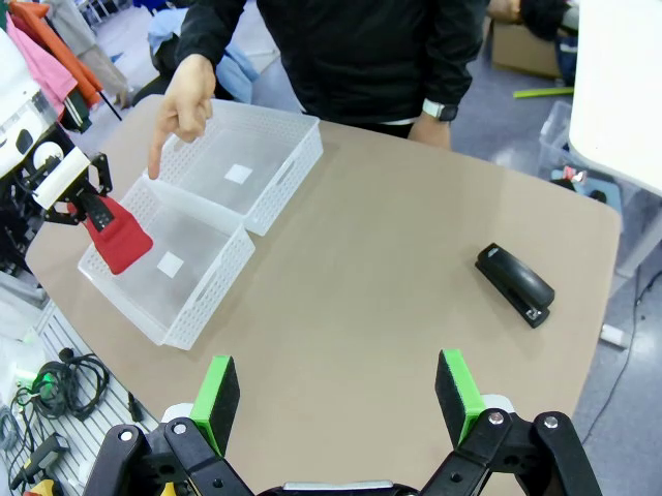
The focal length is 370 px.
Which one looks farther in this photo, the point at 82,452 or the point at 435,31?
the point at 82,452

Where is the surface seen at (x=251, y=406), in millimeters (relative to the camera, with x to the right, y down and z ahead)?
(-107, 204, 471)

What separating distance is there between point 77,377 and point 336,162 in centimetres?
76.6

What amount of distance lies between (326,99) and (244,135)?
0.597 feet

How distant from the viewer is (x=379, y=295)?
504 millimetres

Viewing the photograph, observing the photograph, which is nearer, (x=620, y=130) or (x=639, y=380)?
(x=620, y=130)

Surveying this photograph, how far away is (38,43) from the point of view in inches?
50.10

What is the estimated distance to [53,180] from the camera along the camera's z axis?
1.081ft

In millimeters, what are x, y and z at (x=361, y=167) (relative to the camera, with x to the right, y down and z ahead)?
(50, -145, 613)

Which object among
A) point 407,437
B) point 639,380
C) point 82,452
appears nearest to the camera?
point 407,437

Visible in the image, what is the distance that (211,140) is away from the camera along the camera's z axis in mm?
747

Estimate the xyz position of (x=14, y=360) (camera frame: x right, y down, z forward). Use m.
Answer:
(-0.778, 0.258, 0.661)

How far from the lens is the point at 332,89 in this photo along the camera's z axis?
693mm

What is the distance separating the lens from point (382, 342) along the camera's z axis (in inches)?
18.58

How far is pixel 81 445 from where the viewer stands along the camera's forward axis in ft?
2.074

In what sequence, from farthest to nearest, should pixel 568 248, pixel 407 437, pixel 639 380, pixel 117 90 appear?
pixel 117 90 > pixel 639 380 > pixel 568 248 > pixel 407 437

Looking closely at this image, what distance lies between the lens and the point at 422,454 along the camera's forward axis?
0.393m

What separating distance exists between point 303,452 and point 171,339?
0.232m

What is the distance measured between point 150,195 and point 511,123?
1790 mm

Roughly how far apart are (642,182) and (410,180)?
421mm

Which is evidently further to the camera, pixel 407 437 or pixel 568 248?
pixel 568 248

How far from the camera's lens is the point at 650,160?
48.8 cm

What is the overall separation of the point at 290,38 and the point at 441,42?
271mm
